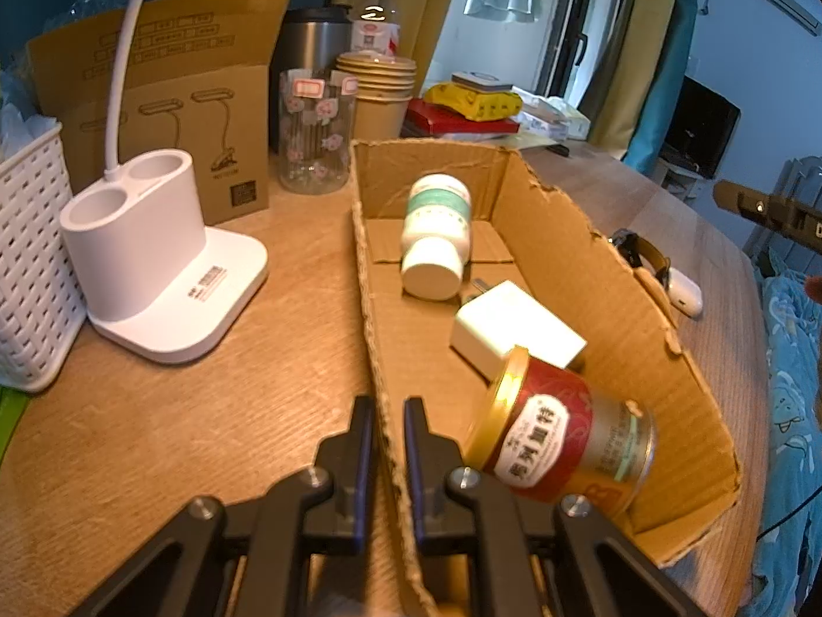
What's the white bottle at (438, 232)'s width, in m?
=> 0.039 m.
